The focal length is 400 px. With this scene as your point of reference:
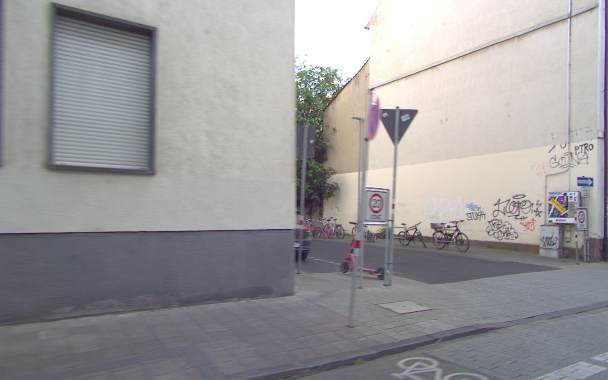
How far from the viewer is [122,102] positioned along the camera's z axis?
5.69m

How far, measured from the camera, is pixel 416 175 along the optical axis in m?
19.6

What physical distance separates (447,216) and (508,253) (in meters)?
4.07

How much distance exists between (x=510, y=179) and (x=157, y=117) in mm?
14257

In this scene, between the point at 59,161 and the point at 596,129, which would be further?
the point at 596,129

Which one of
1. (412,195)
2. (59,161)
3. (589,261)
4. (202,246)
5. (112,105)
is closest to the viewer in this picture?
(59,161)

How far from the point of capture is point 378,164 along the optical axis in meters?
21.6

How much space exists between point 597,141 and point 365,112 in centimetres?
1256

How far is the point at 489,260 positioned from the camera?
12110 millimetres

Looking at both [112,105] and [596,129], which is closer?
[112,105]

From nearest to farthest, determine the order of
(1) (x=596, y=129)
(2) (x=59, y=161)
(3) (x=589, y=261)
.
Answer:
(2) (x=59, y=161), (3) (x=589, y=261), (1) (x=596, y=129)

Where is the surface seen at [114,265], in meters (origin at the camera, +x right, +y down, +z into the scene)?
(-2.63, 1.00, 5.38)

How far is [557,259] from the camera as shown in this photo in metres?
13.1

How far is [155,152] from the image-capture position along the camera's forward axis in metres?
5.76

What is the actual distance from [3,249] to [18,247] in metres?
0.15

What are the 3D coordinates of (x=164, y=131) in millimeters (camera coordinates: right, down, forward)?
(-2047, -821, 5834)

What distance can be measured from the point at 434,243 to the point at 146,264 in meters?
13.4

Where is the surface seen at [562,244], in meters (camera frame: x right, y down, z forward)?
(8.81, 1.83, 14.30)

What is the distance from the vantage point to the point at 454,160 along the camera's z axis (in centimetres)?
1795

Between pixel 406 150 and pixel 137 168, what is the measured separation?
1639cm

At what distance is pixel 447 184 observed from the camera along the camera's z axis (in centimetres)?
1818

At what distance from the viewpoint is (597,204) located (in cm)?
1397

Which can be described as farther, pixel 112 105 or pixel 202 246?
pixel 202 246
